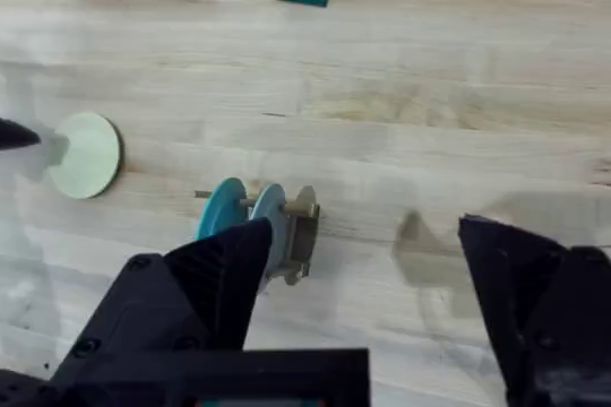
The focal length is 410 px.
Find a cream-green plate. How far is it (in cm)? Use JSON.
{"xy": [87, 147], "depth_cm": 55.7}
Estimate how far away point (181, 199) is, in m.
0.52
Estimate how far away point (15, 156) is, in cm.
58.8
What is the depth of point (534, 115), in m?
0.42
